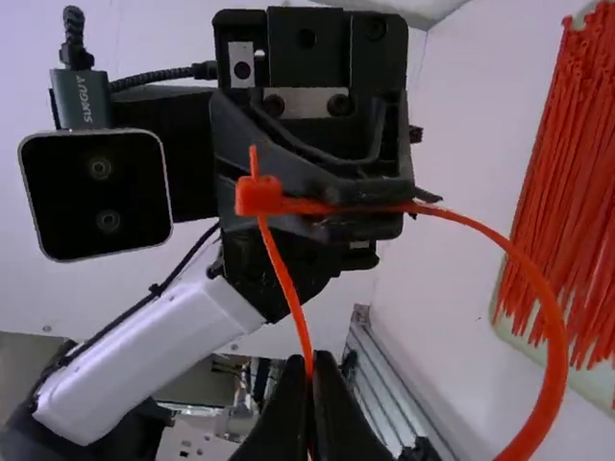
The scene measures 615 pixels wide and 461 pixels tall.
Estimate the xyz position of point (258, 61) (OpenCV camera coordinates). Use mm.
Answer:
(-18, -64, 138)

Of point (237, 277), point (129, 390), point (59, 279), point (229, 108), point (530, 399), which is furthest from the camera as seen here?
point (59, 279)

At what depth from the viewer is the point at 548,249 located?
0.40m

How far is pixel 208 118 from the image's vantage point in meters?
0.15

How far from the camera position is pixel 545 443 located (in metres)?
0.37

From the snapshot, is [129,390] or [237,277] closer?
[237,277]

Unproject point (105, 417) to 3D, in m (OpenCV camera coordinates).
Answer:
(-0.150, 0.135, 0.276)

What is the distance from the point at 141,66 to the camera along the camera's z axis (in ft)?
2.35

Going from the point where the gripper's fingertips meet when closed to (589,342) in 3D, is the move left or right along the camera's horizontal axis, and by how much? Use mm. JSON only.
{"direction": "right", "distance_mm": 253}

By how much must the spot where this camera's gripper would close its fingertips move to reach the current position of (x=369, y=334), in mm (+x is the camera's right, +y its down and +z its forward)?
(130, 181, 720)

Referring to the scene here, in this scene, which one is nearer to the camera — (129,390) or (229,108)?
(229,108)

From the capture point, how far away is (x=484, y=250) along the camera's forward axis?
508mm

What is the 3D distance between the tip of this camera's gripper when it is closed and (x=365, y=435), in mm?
39

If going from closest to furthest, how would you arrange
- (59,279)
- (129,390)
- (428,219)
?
(129,390), (428,219), (59,279)

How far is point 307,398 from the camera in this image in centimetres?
7.3

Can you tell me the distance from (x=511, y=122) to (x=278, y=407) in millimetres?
538

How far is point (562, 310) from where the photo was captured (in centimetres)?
37.1

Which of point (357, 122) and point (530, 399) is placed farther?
point (530, 399)

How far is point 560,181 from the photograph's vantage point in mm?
392

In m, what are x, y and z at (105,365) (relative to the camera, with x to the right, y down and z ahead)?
(-0.144, 0.093, 0.265)

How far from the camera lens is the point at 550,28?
45.0 centimetres

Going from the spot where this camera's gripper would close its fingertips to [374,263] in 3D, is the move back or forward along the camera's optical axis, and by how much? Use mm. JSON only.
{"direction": "forward", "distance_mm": 75}

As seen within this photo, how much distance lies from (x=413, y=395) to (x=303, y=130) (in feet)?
1.92

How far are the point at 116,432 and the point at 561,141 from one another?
0.51 m

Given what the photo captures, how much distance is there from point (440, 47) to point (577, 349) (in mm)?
603

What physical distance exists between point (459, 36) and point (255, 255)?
69.0cm

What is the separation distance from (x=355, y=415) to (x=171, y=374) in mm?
244
